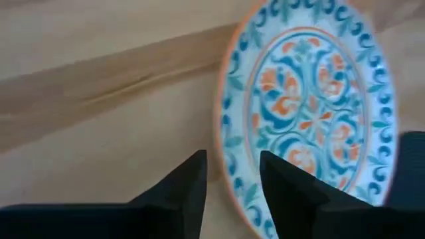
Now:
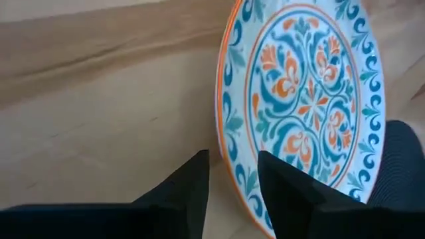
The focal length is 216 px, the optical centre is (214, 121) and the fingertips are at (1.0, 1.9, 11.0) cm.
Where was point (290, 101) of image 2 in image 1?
[291, 117]
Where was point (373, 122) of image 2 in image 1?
[383, 134]
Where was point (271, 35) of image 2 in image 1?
[271, 59]
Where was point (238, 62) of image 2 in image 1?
[236, 86]
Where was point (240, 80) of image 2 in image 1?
[239, 102]
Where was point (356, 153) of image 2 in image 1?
[365, 166]
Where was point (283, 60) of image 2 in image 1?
[283, 80]
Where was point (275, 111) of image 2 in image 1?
[275, 128]
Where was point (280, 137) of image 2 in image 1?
[281, 152]
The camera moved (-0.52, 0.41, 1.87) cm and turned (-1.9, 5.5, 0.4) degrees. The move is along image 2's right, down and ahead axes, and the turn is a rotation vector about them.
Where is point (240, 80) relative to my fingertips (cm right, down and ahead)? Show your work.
In image 1: (239, 102)
Lens distortion: too large to triangulate
Depth ≈ 11.8 cm
Right of the camera = (x - centre x) · depth / focal length = (240 - 214) · 11.8 / 216 = 1.4 cm
Down from the camera = (y - centre y) · depth / focal length = (80 - 121) · 11.8 / 216 = -2.2 cm
From the fingertips = (right, down, depth) - fingertips = (1.4, -2.2, 11.8) - (1.0, 1.9, 11.0) = (0.4, -4.1, 0.8) cm
Between the fingers? no
